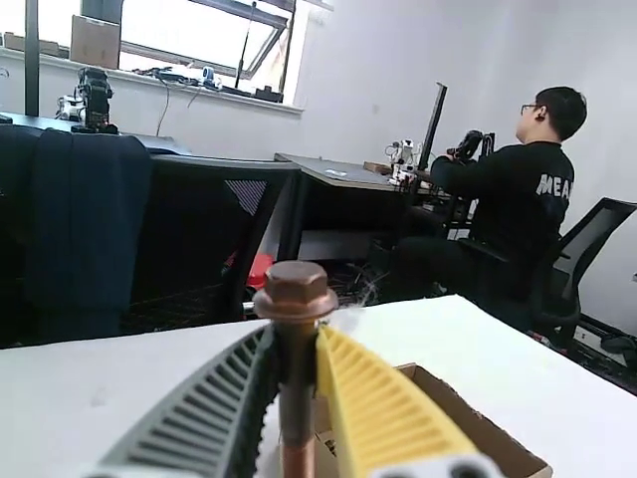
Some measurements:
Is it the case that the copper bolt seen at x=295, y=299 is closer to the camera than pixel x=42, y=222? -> yes
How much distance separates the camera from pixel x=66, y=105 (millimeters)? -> Estimated at 1358 millimeters.
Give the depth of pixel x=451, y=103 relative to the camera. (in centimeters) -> It's 277.5 centimeters away.
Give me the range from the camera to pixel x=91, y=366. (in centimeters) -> Maybe 44.8 centimeters.
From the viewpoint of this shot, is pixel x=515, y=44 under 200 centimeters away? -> no
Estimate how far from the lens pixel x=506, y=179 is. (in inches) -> Roughly 63.0 inches.
